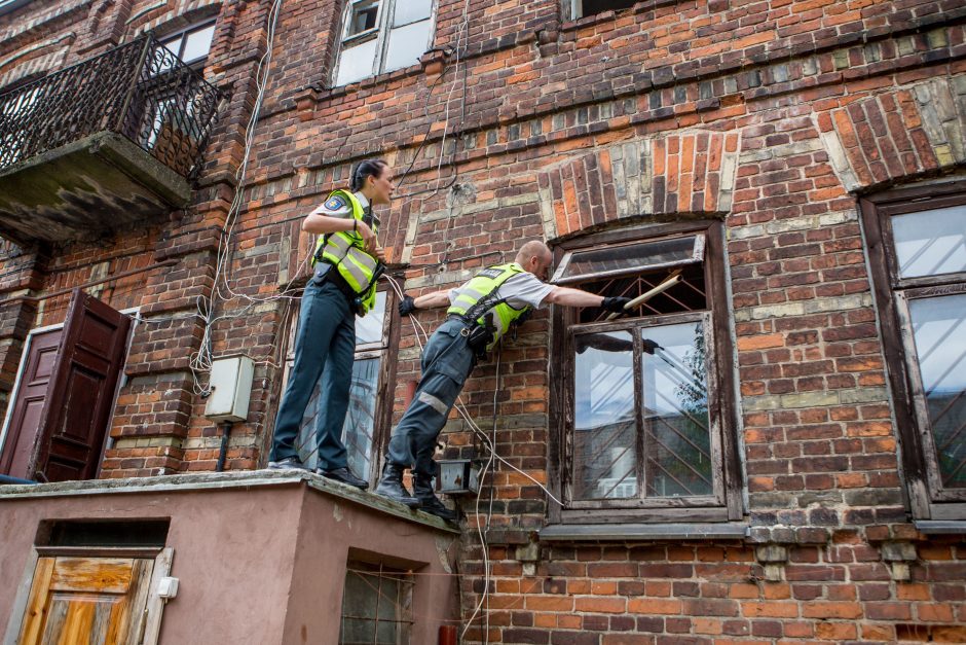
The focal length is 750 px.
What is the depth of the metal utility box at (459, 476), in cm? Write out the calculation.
Edge pixels: (436, 477), (478, 477)
Physical size ≈ 25.9 cm
Apparent size = 478 - 436 = 42 px
Depth = focal length * physical size / apparent size = 750 * 25.9 / 42 = 462.5 cm
